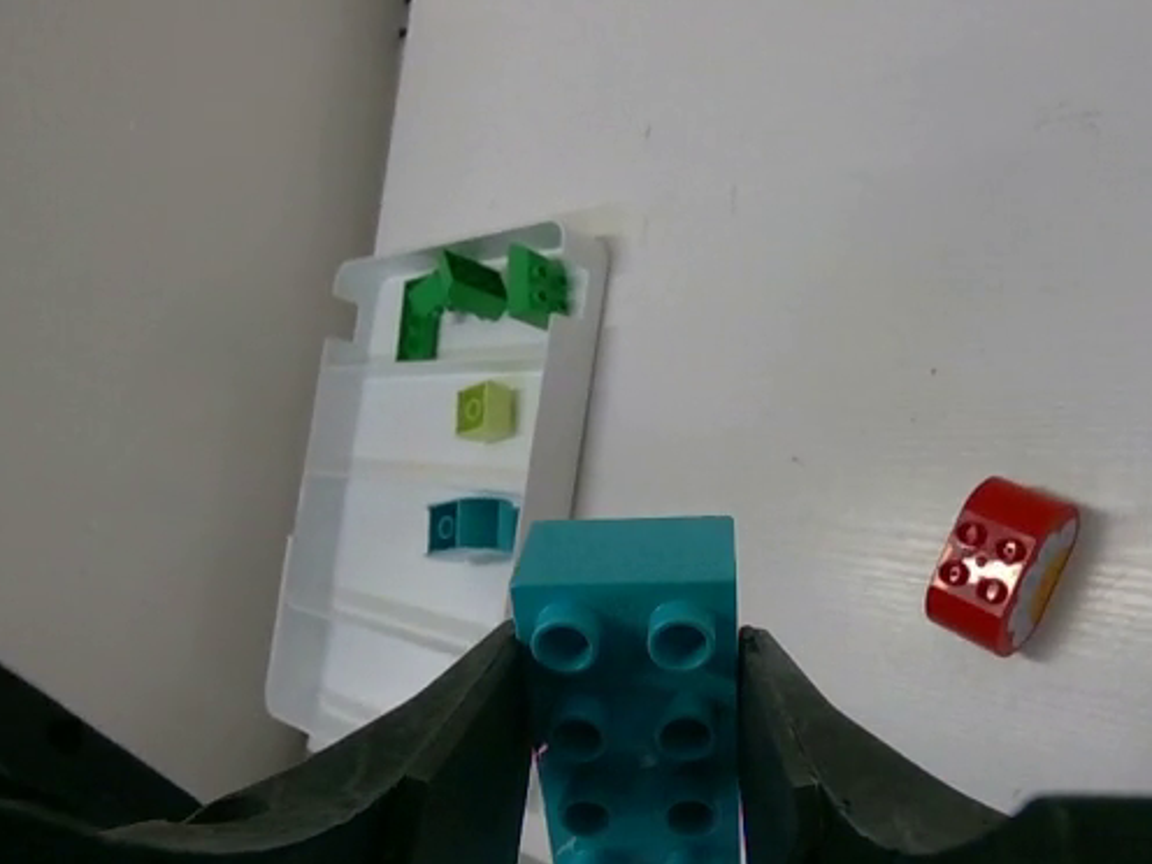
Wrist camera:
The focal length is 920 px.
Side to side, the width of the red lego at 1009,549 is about 4 centimetres.
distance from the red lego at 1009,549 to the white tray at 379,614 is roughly 47 centimetres
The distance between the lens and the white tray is 66 centimetres.
